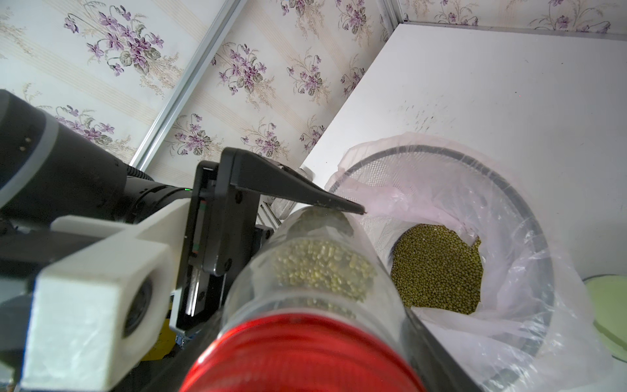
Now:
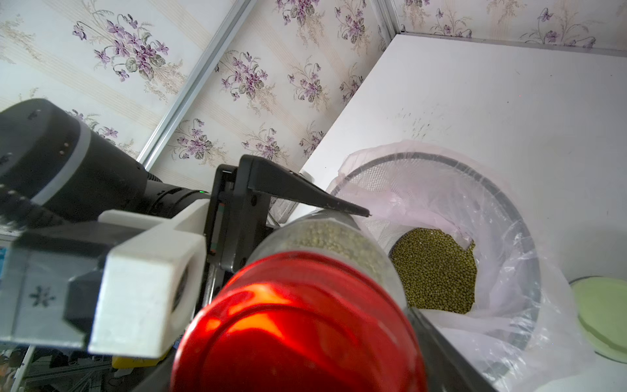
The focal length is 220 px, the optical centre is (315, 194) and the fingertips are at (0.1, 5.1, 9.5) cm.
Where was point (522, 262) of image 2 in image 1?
[534, 262]
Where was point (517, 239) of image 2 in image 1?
[528, 237]
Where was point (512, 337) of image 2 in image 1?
[523, 342]
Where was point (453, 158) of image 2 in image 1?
[459, 151]
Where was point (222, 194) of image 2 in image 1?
[204, 191]
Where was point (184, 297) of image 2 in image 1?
[149, 312]
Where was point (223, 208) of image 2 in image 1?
[204, 206]
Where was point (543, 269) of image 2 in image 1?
[556, 269]
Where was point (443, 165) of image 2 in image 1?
[448, 158]
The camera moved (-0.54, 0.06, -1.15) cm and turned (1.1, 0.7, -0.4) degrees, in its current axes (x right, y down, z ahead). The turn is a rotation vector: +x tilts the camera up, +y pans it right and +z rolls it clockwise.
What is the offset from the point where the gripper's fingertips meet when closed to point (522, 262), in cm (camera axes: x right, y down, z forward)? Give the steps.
In image 1: (534, 262)
Lens distortion: small
Without the rotation = (534, 262) rotated by (-1.1, -0.7, 0.4) degrees = (530, 267)
Disparity in x = 530 - 522 = 8 px, too small to triangulate
Depth ≈ 17.7 cm
Right of the camera ≈ 16.7 cm
Down from the camera ≈ 5.1 cm
Offset = (right, down, depth) - fingertips = (16.7, 5.1, 17.7) - (0.1, 5.1, 9.5) = (16.6, 0.0, 8.2) cm
Between the fingers? no
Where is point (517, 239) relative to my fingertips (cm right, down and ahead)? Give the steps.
In image 1: (528, 237)
Lens distortion: small
Without the rotation = (528, 237) rotated by (-1.1, -0.7, 0.4) degrees = (523, 242)
Disparity in x = 523 - 517 = 6 px, too small to triangulate
Depth ≈ 18.3 cm
Right of the camera ≈ 16.9 cm
Down from the camera ≈ 3.5 cm
Offset = (right, down, depth) - fingertips = (16.9, 3.5, 18.3) - (0.1, 5.1, 9.5) = (16.8, -1.6, 8.8) cm
Between the fingers? no
